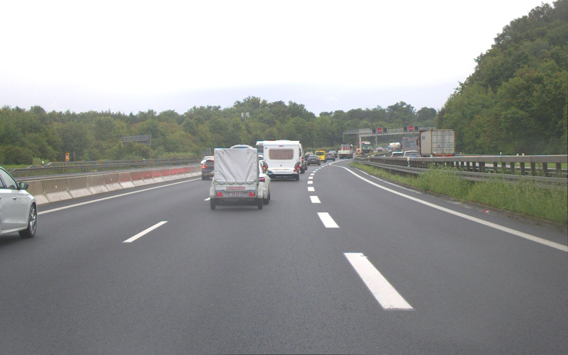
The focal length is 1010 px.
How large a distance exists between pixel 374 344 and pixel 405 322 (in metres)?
1.28

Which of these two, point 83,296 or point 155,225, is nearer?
point 83,296

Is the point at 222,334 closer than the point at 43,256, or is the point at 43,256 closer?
the point at 222,334

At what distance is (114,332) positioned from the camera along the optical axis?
8908 mm

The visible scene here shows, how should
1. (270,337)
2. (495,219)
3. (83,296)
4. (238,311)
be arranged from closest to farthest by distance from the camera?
(270,337) → (238,311) → (83,296) → (495,219)

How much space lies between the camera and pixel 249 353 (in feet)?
26.3

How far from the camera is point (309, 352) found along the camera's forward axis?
792cm

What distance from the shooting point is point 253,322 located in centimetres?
948

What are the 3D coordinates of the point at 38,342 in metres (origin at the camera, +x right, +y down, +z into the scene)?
(-2.02, 1.39, 8.40)

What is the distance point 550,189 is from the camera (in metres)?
25.0

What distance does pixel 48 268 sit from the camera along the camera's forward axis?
14030 millimetres

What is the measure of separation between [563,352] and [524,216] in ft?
59.9

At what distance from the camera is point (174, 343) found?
840cm

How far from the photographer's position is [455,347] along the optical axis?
27.0 ft

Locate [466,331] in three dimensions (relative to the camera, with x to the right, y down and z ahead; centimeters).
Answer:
(163, 139, 897)

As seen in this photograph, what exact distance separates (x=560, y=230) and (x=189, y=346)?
15804 millimetres

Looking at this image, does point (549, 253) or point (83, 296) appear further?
point (549, 253)

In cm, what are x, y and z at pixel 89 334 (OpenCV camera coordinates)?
(-168, 139, 886)

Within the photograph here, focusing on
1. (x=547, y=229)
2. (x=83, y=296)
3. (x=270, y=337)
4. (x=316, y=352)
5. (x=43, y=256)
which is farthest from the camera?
(x=547, y=229)

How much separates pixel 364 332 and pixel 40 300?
3798 mm

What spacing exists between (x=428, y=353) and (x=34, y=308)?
442 cm

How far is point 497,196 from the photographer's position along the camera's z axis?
30508 mm

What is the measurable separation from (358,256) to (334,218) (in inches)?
373
